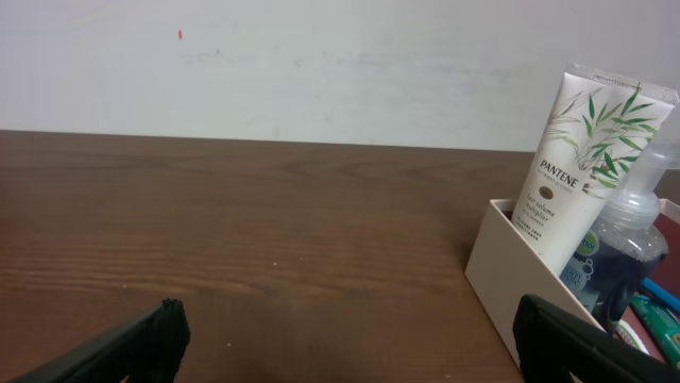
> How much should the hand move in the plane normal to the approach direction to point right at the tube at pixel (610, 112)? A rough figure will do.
17 cm right and 2 cm up, roughly.
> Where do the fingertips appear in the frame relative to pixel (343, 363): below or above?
In the frame, the fingertips are above pixel (343, 363).
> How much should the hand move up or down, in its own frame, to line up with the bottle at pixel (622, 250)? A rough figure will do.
Move 8 cm down.
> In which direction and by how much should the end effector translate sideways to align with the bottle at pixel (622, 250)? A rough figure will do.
About 21 cm right, I think.
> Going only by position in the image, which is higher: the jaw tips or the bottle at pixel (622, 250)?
In the image, the bottle at pixel (622, 250) appears higher than the jaw tips.
